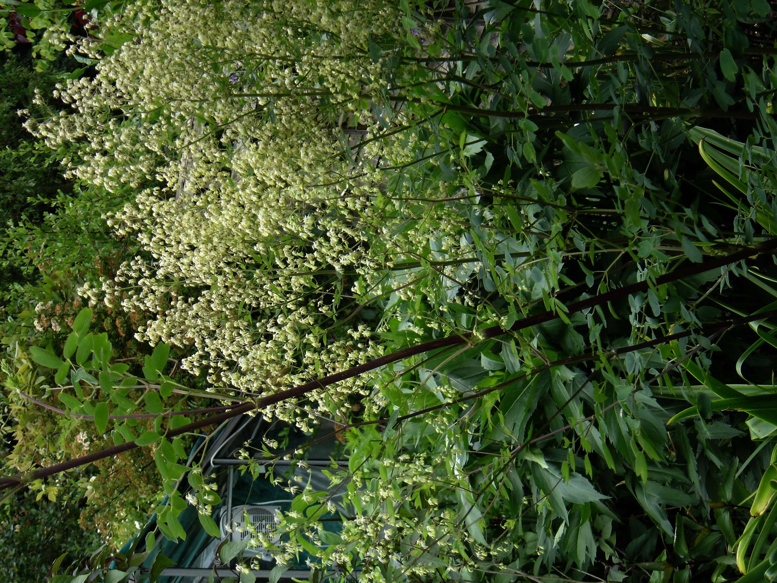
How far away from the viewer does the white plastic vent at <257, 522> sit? roughly 13.8 ft
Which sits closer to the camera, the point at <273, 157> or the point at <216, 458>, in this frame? the point at <273, 157>
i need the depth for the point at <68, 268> roughly 16.0 ft
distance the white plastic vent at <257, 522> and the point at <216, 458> roughly 1.2 ft
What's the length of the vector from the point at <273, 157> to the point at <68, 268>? roughly 9.5 ft
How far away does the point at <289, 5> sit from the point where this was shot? roughly 7.7 ft
